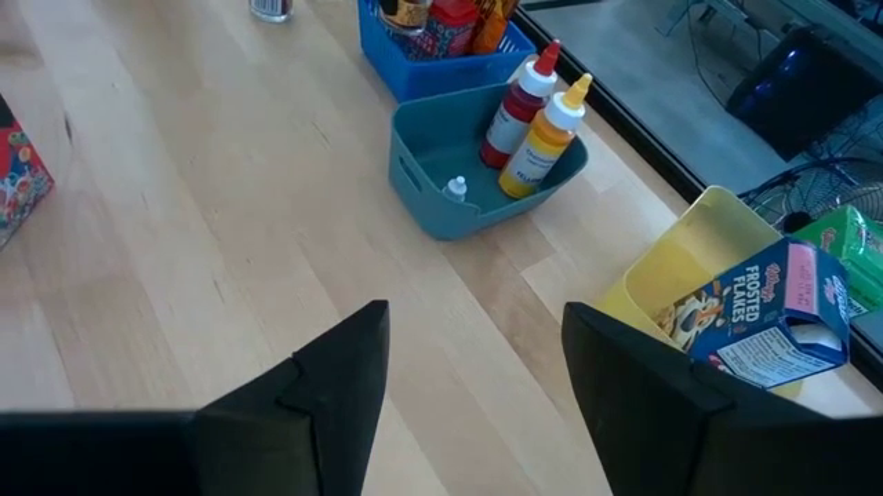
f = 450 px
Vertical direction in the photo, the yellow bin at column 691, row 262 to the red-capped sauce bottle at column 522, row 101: up.
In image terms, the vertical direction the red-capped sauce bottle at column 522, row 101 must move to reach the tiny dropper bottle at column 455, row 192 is down.
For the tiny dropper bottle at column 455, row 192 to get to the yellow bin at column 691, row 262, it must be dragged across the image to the right.
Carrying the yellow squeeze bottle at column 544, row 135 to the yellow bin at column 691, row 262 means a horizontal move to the right in the frame.
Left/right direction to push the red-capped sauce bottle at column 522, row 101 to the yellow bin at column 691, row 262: right.
